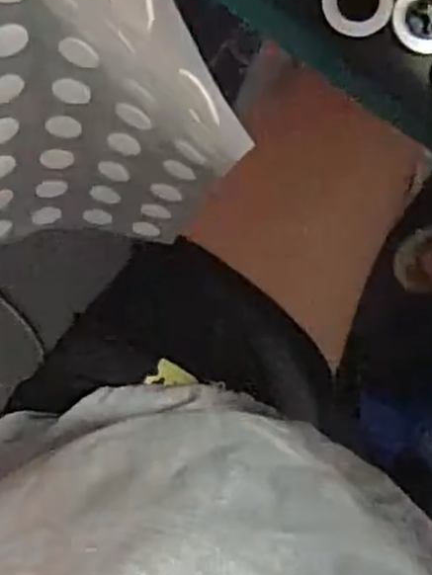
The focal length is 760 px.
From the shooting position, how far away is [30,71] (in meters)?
0.327

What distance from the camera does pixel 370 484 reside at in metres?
0.450

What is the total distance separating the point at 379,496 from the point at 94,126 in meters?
0.263

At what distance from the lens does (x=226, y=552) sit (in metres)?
0.266

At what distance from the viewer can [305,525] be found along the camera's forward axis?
1.027 feet

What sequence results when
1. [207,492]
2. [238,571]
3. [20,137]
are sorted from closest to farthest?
[238,571]
[207,492]
[20,137]

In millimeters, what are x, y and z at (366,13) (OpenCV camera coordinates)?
(61, -111, 302)

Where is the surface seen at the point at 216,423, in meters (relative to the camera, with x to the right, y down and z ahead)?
(0.000, 0.069, 0.393)

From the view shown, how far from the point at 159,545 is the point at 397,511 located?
22.5 cm

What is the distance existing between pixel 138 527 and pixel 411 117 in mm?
197

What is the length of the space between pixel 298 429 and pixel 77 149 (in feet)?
0.658

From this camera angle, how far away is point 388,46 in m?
0.307

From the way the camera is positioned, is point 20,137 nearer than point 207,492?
No

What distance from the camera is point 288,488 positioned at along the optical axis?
0.347 meters

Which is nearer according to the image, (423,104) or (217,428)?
(423,104)

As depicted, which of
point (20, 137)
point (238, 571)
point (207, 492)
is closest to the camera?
point (238, 571)

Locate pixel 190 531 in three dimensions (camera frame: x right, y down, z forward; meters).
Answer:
(-0.009, 0.083, 0.265)

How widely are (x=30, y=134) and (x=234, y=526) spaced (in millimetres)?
207

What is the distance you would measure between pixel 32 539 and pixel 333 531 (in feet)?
0.420

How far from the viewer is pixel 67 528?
0.263 meters

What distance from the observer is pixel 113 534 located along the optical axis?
25.7cm

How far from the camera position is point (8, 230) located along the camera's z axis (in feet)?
1.414

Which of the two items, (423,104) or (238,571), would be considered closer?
(238,571)
